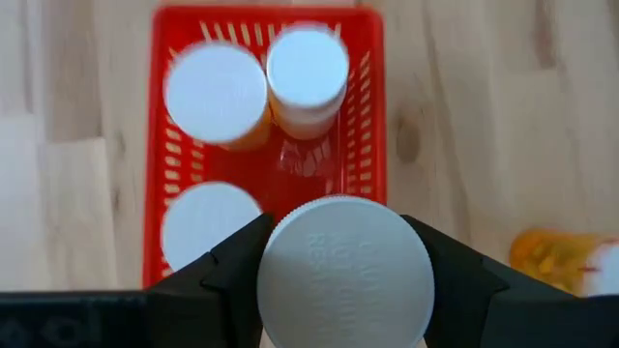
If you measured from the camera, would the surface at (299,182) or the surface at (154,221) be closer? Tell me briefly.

Pretty sure it's the surface at (154,221).

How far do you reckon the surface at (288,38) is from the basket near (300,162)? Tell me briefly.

Straight line: 8.3 cm.

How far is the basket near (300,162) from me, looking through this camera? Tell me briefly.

I'd estimate 20.2 cm.

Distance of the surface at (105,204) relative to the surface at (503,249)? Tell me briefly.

Roughly 26.1 cm.

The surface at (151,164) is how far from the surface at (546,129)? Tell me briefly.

My estimate is 24.5 cm.

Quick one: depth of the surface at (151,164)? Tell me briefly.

I'd say 14.6 cm.

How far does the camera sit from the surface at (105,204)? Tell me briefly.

Close to 20.1 cm.

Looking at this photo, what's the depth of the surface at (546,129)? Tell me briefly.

Close to 21.1 cm.

